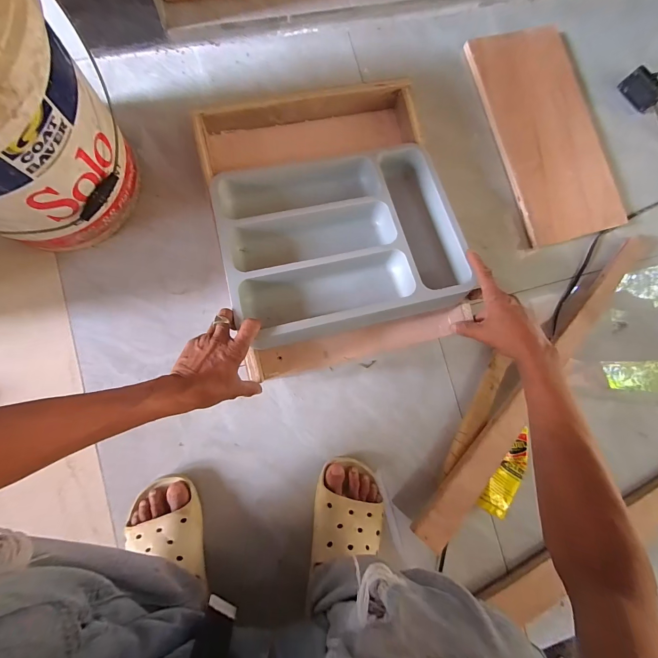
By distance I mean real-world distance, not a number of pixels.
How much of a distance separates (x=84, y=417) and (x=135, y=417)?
0.04m

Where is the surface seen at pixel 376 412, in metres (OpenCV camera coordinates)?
(0.082, 0.147, 0.558)

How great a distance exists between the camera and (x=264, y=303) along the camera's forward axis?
49.5 centimetres

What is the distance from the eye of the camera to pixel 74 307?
0.52 meters

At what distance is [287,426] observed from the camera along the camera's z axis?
537 millimetres

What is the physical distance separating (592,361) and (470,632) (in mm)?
648

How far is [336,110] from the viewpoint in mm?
575

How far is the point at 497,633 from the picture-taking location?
0.558 feet

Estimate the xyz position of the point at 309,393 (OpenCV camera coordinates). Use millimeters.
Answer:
(-34, 111, 545)

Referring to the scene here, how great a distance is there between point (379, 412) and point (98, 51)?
0.81 m

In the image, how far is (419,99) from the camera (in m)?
0.62

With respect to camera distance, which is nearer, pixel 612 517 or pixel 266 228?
pixel 612 517

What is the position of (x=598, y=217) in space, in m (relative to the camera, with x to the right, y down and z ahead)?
(0.523, -0.216, 0.620)

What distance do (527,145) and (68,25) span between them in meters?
0.86

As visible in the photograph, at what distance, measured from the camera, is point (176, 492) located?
48.4cm

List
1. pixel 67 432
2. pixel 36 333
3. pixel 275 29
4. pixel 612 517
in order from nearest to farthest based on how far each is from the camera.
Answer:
pixel 67 432
pixel 612 517
pixel 36 333
pixel 275 29

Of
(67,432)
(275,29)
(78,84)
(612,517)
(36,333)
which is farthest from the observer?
(275,29)

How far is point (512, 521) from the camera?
0.56 meters

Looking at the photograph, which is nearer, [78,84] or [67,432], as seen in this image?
[67,432]

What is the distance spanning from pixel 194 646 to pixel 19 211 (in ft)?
1.72

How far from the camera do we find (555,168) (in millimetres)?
616

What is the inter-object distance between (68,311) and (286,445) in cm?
41.8
